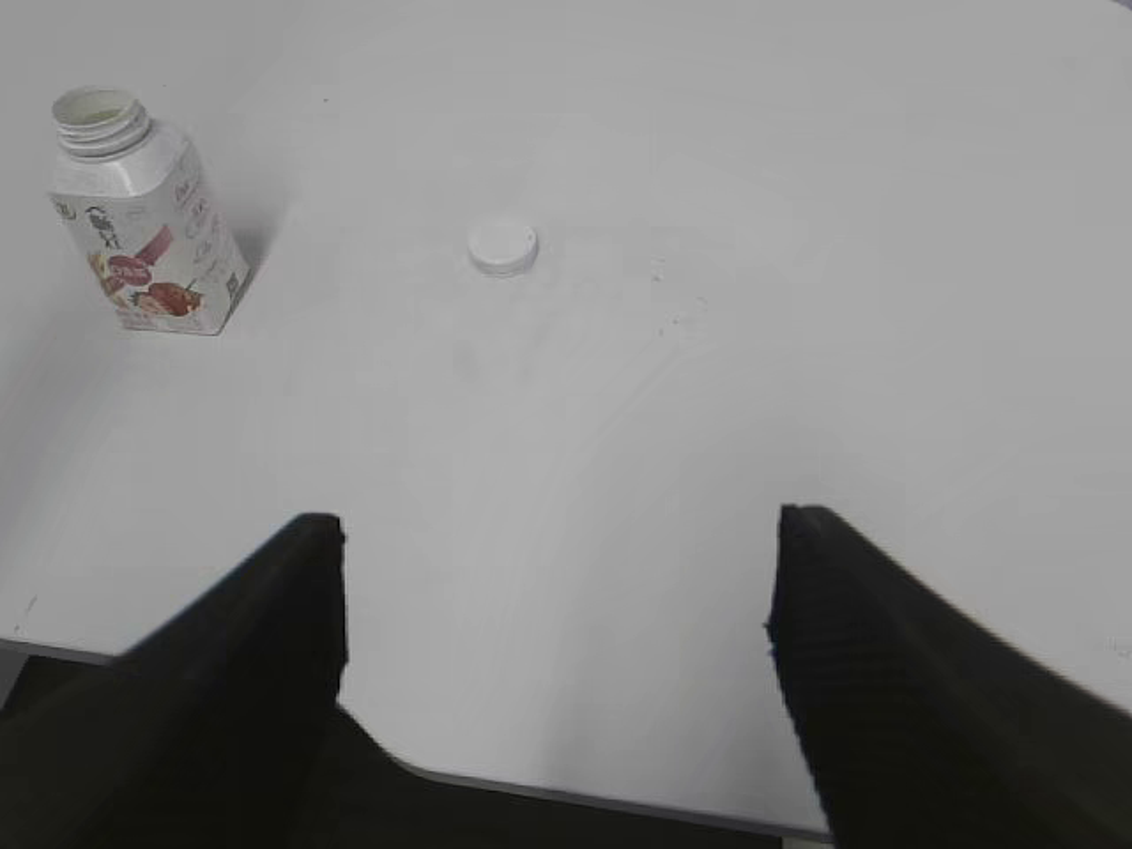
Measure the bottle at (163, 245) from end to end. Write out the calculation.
Actual span ≈ 13.0 cm
Endpoints: (72, 91), (215, 333)
Span in pixels = √((215 - 72)² + (333 - 91)²) = 281 px
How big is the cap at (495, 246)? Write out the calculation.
Actual span ≈ 4.0 cm
Endpoints: (467, 246), (538, 246)
Span in pixels = 538 - 467 = 71 px
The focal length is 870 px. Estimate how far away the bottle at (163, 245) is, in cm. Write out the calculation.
Distance = focal length · actual span / span in pixels = 870 · 13.0 / 281 = 40.2 cm
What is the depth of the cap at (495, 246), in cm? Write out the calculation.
Distance = focal length · actual span / span in pixels = 870 · 4.0 / 71 = 49.0 cm
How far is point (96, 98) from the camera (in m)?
0.382
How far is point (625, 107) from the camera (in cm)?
56.9
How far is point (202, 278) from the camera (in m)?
0.440
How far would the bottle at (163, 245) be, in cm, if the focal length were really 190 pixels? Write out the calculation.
Distance = focal length · actual span / span in pixels = 190 · 13.0 / 281 = 8.8 cm
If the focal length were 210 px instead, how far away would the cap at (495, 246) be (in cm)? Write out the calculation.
Distance = focal length · actual span / span in pixels = 210 · 4.0 / 71 = 11.8 cm
